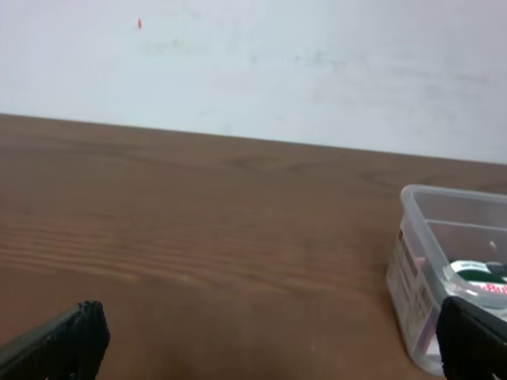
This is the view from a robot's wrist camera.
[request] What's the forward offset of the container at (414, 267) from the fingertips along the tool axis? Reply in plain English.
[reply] Along the tool axis, the container at (414, 267) sits beyond the tool tip by 14.7 centimetres.
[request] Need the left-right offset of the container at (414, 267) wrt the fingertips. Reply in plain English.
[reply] To line the gripper up with the container at (414, 267), it needs to move 11.7 centimetres to the right.
